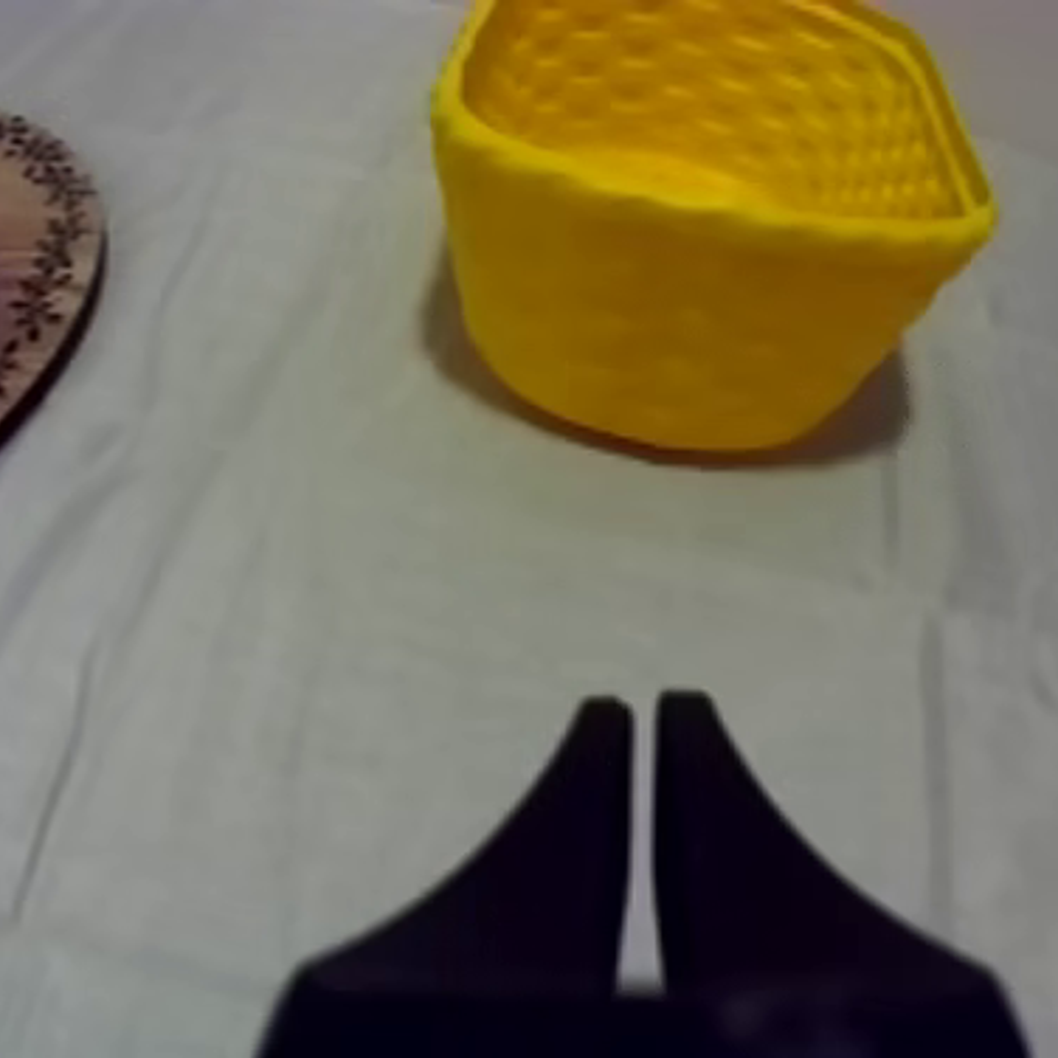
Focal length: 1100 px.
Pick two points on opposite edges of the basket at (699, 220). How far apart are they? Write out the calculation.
Physical size ≈ 17.0 cm
Edge pixels: (445, 226), (994, 226)
Size in the image = 994 − 445 = 549 px
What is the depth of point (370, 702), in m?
0.288
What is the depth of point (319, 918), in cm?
24.4
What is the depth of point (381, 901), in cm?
25.1
